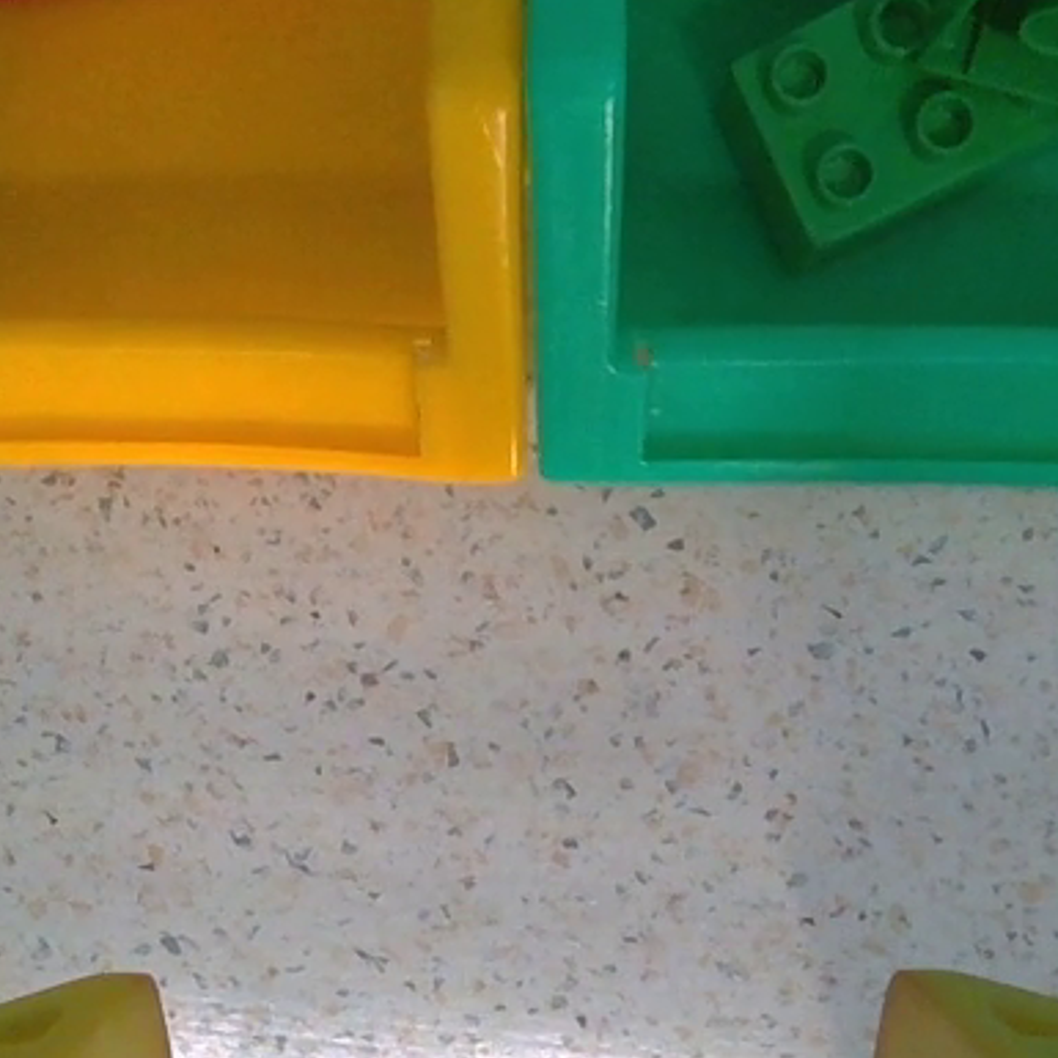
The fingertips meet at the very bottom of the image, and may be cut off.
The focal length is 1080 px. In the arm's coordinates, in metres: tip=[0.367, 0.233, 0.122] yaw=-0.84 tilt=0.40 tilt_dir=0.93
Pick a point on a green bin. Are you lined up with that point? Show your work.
Green bin: at (941, 399)
Spot straight below the gripper: (565, 775)
Error right in the picture ≈ 0.054 m
Error up in the picture ≈ 0.062 m
Picture right, in the arm's axes = (cos(yaw), sin(yaw)) = (cos(-0.84), sin(-0.84)) = (0.667, -0.745)
Picture up, in the arm's axes = (-sin(yaw), cos(yaw)) = (0.745, 0.667)
Move = error right * picture right + error up * picture up = 0.054 * (0.667, -0.745) + 0.062 * (0.745, 0.667) = (0.082, 0.001) m
Target = tip + move = (0.367, 0.233) + (0.082, 0.001) = (0.449, 0.234) m
Length of the move = sqrt(0.082^2 + 0.001^2) = 0.082 m
Lined up (within 0.02 m)? 0.082 >= 0.02, so no
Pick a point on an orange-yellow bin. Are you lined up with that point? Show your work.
Orange-yellow bin: at (147, 399)
Spot straight below the gripper: (565, 775)
Error right in the picture ≈ -0.060 m
Error up in the picture ≈ 0.065 m
Picture right, in the arm's axes = (cos(yaw), sin(yaw)) = (cos(-0.84), sin(-0.84)) = (0.667, -0.745)
Picture up, in the arm's axes = (-sin(yaw), cos(yaw)) = (0.745, 0.667)
Move = error right * picture right + error up * picture up = -0.060 * (0.667, -0.745) + 0.065 * (0.745, 0.667) = (0.008, 0.088) m
Target = tip + move = (0.367, 0.233) + (0.008, 0.088) = (0.375, 0.321) m
Length of the move = sqrt(0.008^2 + 0.088^2) = 0.088 m
Lined up (within 0.02 m)? 0.088 >= 0.02, so no
